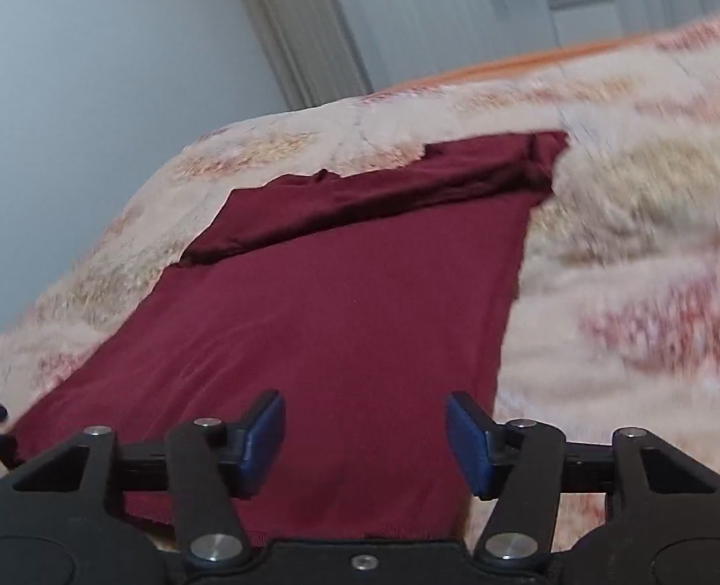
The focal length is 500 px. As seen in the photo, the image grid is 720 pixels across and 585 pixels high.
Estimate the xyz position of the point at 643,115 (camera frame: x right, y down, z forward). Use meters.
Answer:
(0.319, -0.198, 0.476)

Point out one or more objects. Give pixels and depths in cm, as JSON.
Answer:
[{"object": "maroon shirt", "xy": [380, 195], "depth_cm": 49.7}, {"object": "peach floral blanket", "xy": [696, 289], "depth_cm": 25.7}]

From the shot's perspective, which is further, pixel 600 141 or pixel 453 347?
pixel 600 141

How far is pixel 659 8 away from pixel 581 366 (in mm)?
2686

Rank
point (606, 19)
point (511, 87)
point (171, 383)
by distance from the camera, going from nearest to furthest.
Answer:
point (171, 383) → point (511, 87) → point (606, 19)

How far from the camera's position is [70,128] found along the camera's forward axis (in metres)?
1.612

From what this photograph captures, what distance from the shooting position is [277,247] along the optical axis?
519 millimetres

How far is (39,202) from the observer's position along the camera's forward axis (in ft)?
4.892

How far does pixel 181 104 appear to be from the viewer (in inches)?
85.14

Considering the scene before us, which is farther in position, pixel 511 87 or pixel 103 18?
pixel 103 18

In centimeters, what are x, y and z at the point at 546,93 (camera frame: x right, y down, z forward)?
(26.8, -28.6, 64.6)

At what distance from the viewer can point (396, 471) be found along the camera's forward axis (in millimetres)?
219

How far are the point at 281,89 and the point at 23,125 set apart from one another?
179.7 cm

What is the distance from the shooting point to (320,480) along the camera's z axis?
0.753 ft

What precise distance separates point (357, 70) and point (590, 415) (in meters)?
2.894

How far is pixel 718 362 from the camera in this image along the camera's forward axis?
0.213 meters

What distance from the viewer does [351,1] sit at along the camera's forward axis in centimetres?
254.4

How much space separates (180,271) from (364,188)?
234 millimetres
